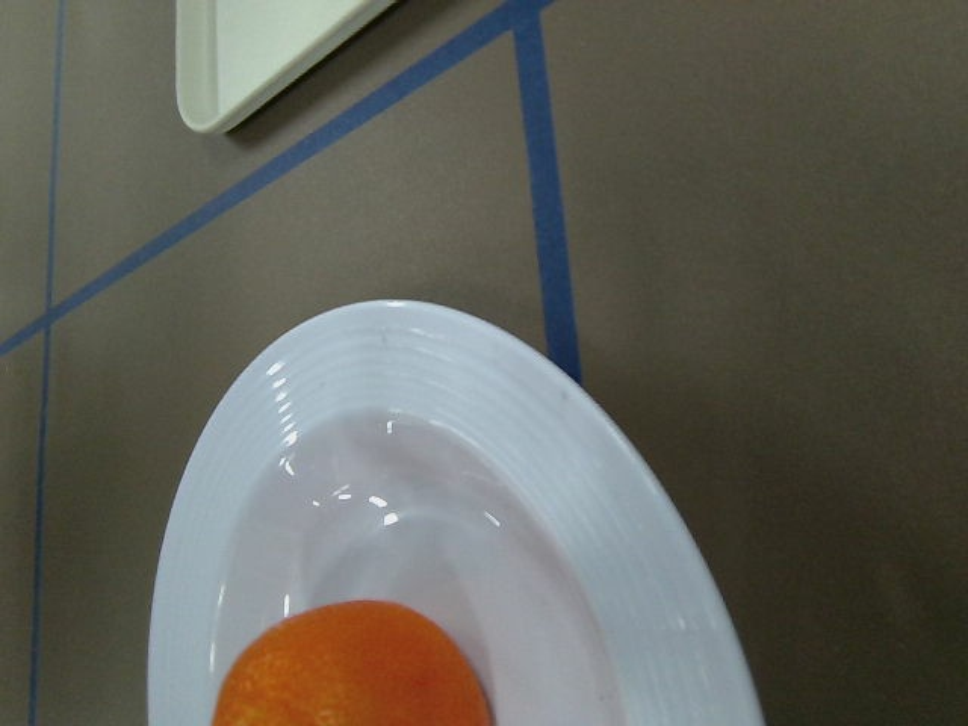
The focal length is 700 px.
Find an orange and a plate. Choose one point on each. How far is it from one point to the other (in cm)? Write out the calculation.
Orange: pixel (360, 661), depth ~ 17.6 cm
Plate: pixel (401, 454), depth ~ 19.2 cm
Offset in the image plane ~ 5.1 cm
Depth offset = 19.2 - 17.6 = 1.6 cm
Straight-line distance = sqrt(offset in the image plane**2 + depth offset**2) = sqrt(5.1**2 + 1.6**2) = 5.3 cm
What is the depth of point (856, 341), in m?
0.144
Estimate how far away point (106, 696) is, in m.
0.358
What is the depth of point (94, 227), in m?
0.426
